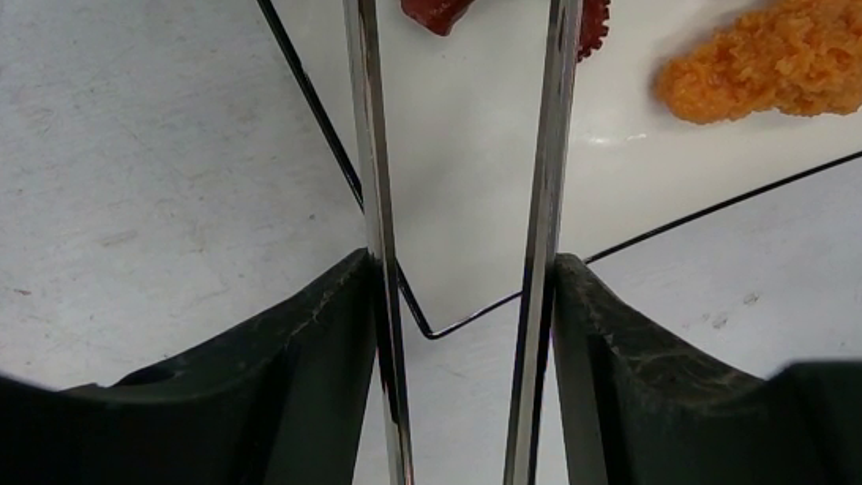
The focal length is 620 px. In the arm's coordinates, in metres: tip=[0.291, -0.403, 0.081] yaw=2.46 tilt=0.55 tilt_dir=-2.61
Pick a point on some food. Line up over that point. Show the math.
Food: pixel (805, 56)
Spot straight below the gripper: (436, 185)
Error right in the image ≈ 0.098 m
Error up in the image ≈ 0.044 m
Image right, in the arm's axes = (cos(yaw), sin(yaw)) = (cos(2.46), sin(2.46)) = (-0.777, 0.630)
Image up, in the arm's axes = (-sin(yaw), cos(yaw)) = (-0.630, -0.777)
Move = error right × image right + error up × image up = 0.098 × (-0.777, 0.630) + 0.044 × (-0.630, -0.777) = (-0.104, 0.028) m
Target = tip + move = (0.291, -0.403) + (-0.104, 0.028) = (0.187, -0.375) m
Distance to move = √((-0.104)² + 0.028²) = 0.108 m
Lined up before the move (within 0.02 m)? 0.108 ≥ 0.02, so no
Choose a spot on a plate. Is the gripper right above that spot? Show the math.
Plate: pixel (461, 93)
Spot straight below the gripper: (436, 185)
Error right in the image ≈ 0.009 m
Error up in the image ≈ 0.030 m
Image right, in the arm's axes = (cos(yaw), sin(yaw)) = (cos(2.46), sin(2.46)) = (-0.777, 0.630)
Image up, in the arm's axes = (-sin(yaw), cos(yaw)) = (-0.630, -0.777)
Move = error right × image right + error up × image up = 0.009 × (-0.777, 0.630) + 0.030 × (-0.630, -0.777) = (-0.026, -0.018) m
Target = tip + move = (0.291, -0.403) + (-0.026, -0.018) = (0.265, -0.421) m
Distance to move = √((-0.026)² + (-0.018)²) = 0.032 m
Lined up (within 0.02 m)? 0.032 ≥ 0.02, so no
